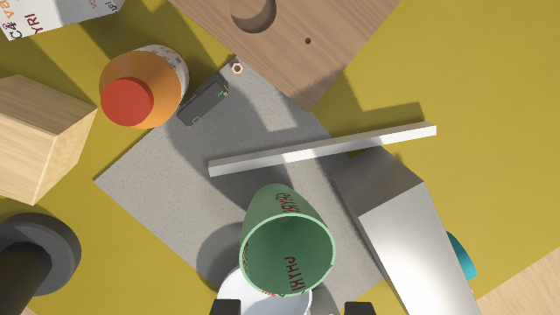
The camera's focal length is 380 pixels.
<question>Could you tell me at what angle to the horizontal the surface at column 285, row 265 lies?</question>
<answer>82 deg.</answer>
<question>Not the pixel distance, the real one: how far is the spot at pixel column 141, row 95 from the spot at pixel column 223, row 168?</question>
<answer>6.1 inches.</answer>
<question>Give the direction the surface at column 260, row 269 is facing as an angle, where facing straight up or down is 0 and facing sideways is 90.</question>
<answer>84 deg.</answer>
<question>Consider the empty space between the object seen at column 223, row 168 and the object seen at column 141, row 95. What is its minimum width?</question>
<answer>2.8 inches.</answer>
